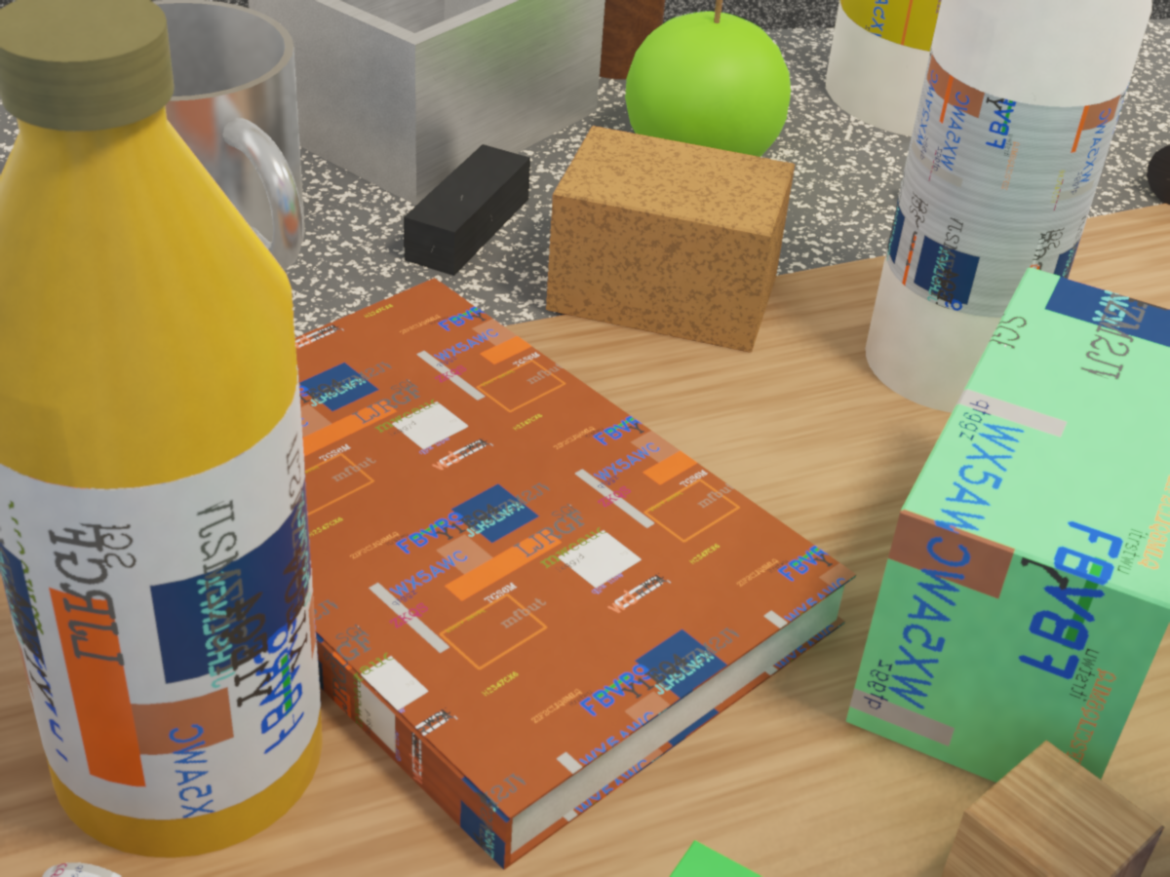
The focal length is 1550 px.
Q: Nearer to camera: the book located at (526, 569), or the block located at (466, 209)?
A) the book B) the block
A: A)
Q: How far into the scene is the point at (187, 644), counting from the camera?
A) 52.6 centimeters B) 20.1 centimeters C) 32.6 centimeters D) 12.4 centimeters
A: C)
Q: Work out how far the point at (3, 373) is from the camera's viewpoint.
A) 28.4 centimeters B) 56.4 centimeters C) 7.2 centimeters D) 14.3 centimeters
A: A)
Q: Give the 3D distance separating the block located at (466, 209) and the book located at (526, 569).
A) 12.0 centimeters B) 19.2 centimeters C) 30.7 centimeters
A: B)
